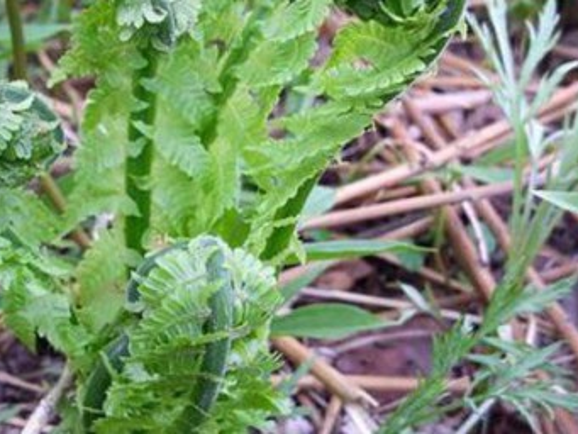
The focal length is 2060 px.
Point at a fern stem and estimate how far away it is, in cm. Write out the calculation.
Pixel: (141, 155)
Edges: (134, 250), (146, 41)
Apparent size = √((146 − 134)² + (250 − 41)²) = 209 px
Actual size ≈ 7.1 cm
Distance = focal length × actual size / apparent size = 2060 × 7.1 / 209 = 70.0 cm
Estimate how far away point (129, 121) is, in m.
0.686
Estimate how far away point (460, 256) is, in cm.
86.8
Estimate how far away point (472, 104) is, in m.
0.989
